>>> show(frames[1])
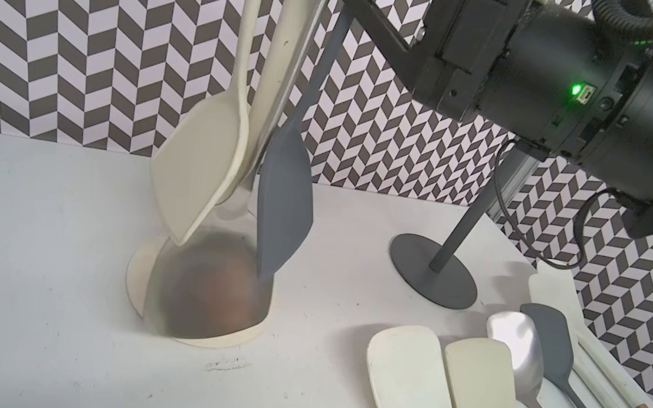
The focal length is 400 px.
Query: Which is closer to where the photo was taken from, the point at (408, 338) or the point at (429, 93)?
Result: The point at (429, 93) is nearer the lens.
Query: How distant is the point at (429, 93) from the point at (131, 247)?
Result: Around 12.5 inches, point to point.
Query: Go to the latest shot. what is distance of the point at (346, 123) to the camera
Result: I'd estimate 24.0 inches.
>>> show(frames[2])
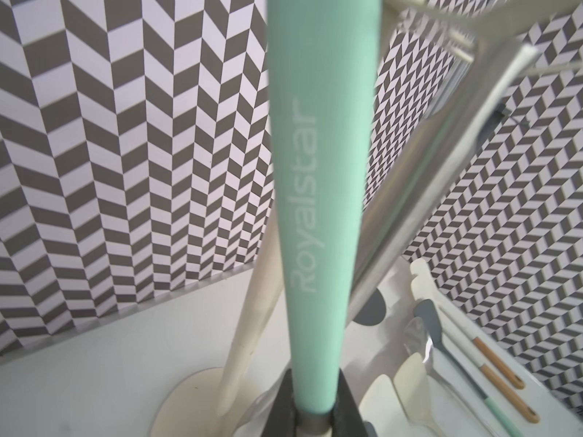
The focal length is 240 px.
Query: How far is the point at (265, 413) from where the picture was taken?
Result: Roughly 7.0 inches.
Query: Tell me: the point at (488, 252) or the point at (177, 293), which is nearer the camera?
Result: The point at (177, 293).
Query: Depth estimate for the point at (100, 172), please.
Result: 10.2 inches or so.
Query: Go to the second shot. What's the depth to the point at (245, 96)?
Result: 12.3 inches from the camera.
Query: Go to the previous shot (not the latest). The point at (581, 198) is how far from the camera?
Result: 29.7 inches or so.
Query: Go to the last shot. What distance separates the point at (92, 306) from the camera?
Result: Estimated at 13.4 inches.
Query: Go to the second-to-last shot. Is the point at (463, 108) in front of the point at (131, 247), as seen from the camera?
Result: Yes
